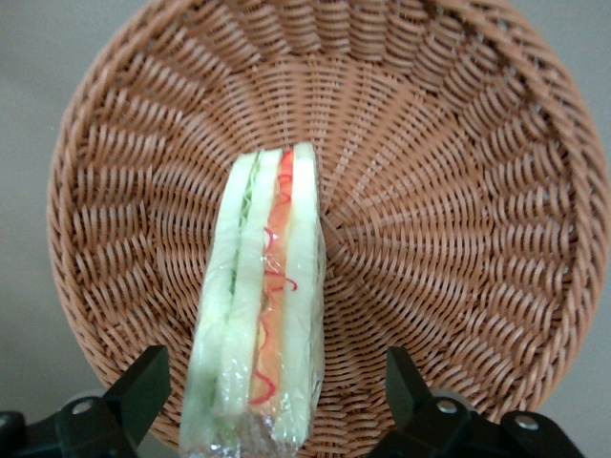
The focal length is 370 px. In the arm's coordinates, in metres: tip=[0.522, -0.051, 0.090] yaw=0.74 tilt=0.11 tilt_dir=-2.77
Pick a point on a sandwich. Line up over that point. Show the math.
Sandwich: at (259, 314)
Where the gripper would land: (280, 352)
Gap right in the picture ≈ -0.007 m
Gap up in the picture ≈ 0.020 m
Picture right, in the arm's axes = (cos(yaw), sin(yaw)) = (cos(0.74), sin(0.74)) = (0.738, 0.674)
Picture up, in the arm's axes = (-sin(yaw), cos(yaw)) = (-0.674, 0.738)
Move = gap right · picture right + gap up · picture up = -0.007 · (0.738, 0.674) + 0.020 · (-0.674, 0.738) = (-0.019, 0.010) m
New position = tip + move = (0.522, -0.051) + (-0.019, 0.010) = (0.503, -0.041) m
Distance to move = √((-0.019)² + 0.010²) = 0.021 m
Lined up already (within 0.02 m)? 0.021 ≥ 0.02, so no
